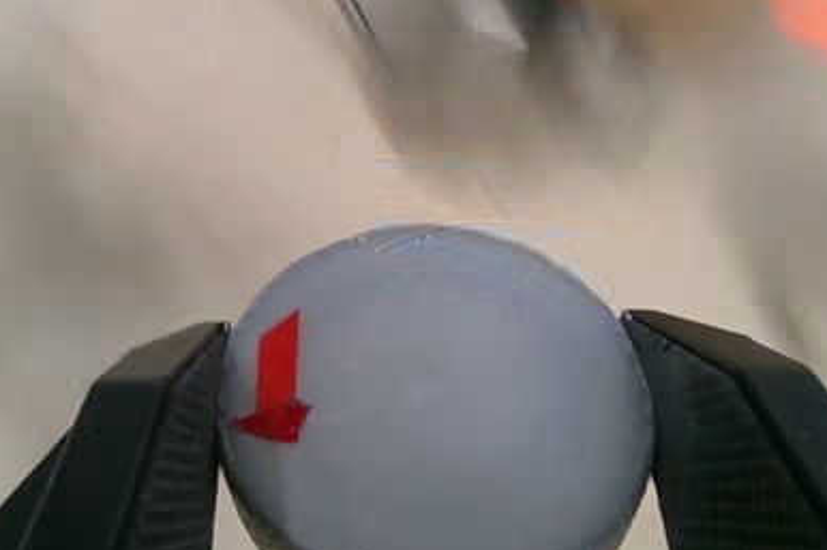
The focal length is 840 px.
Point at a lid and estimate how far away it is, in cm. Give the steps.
Position in the image: (431, 424)
Endpoints: (221, 414), (653, 447)
Apparent size = √((653 - 221)² + (447 - 414)²) = 433 px
Physical size ≈ 4.7 cm
Distance from the camera = focal length × physical size / apparent size = 840 × 4.7 / 433 = 9.1 cm
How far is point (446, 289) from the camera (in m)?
0.094
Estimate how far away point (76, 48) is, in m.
0.345
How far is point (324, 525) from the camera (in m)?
0.081
